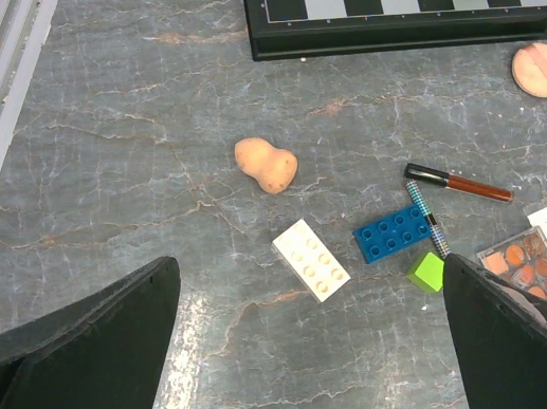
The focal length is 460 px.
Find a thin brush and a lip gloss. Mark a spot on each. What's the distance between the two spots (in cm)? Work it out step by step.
Thin brush: at (437, 235), depth ≈ 40.7 cm
Lip gloss: at (418, 171), depth ≈ 41.3 cm
Offset in the image plane ≈ 5.9 cm
Depth offset = 41.3 − 40.7 = 0.6 cm
Straight-line distance = √(offset in the image plane² + depth offset²) = √(5.9² + 0.6²) = 5.9 cm
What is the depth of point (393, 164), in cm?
42.3
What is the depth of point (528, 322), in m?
0.091
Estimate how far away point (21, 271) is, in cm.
35.8
